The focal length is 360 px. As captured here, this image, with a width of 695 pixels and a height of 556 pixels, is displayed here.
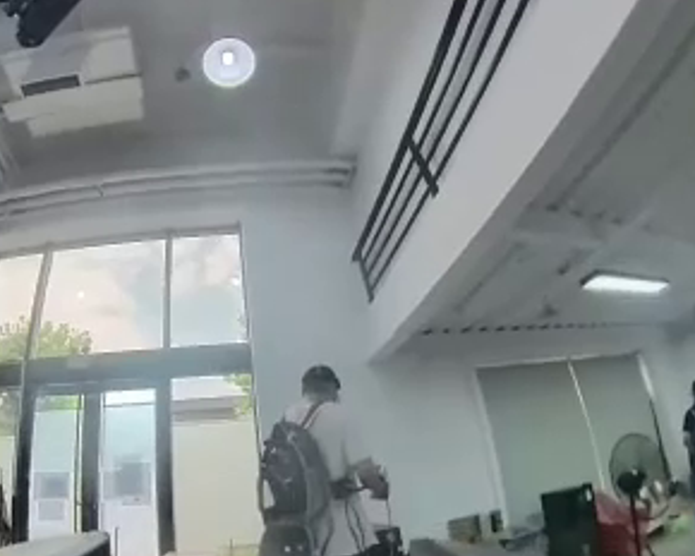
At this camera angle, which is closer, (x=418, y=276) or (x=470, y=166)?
(x=470, y=166)

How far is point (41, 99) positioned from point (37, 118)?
272 millimetres

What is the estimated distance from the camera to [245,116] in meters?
4.731

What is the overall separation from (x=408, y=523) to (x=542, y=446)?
1905 mm

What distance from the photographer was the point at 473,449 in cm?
342.4

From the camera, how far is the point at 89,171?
407.1 centimetres

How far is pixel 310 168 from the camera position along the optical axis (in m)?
4.492

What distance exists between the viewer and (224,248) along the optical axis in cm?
437.9

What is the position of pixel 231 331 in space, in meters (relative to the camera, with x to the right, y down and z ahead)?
(-1.244, 0.560, 3.746)

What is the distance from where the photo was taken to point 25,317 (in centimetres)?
321.9

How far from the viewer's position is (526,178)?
184.8 centimetres

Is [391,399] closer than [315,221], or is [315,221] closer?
[391,399]

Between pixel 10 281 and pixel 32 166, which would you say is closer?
pixel 10 281

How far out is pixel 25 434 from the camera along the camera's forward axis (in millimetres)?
2490

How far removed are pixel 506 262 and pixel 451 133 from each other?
3.480 feet

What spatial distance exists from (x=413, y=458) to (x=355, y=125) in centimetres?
360.6

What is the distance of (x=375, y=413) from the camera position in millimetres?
3374

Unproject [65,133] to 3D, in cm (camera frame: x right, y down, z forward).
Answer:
(-352.5, -216.3, 387.9)

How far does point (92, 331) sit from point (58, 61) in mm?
2884

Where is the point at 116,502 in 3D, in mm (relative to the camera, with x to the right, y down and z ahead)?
(-2112, 2060, 2462)

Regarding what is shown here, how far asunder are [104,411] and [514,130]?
401.1cm

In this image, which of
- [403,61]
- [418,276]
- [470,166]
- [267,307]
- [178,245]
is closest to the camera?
[470,166]

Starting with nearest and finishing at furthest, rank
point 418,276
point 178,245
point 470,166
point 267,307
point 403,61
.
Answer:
point 470,166 → point 418,276 → point 403,61 → point 267,307 → point 178,245
